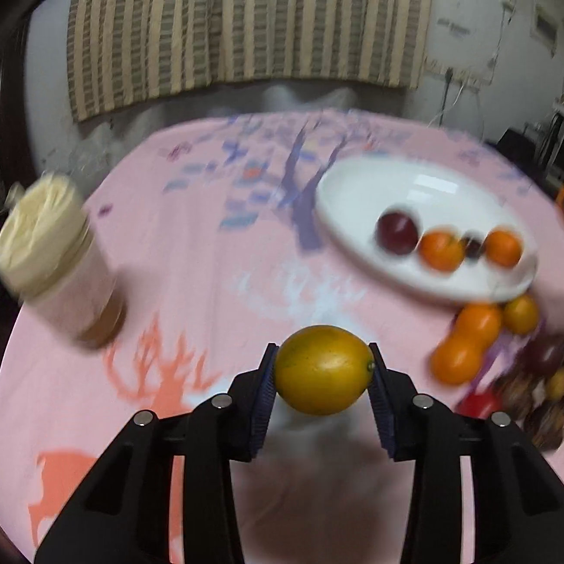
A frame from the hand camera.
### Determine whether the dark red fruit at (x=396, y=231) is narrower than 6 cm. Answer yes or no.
Yes.

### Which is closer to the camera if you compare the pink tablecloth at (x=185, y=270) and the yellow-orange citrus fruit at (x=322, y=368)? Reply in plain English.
Out of the pink tablecloth and the yellow-orange citrus fruit at (x=322, y=368), closest to the camera is the yellow-orange citrus fruit.

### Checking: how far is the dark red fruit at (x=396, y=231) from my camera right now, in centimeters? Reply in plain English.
The dark red fruit at (x=396, y=231) is at a depth of 21.6 cm.

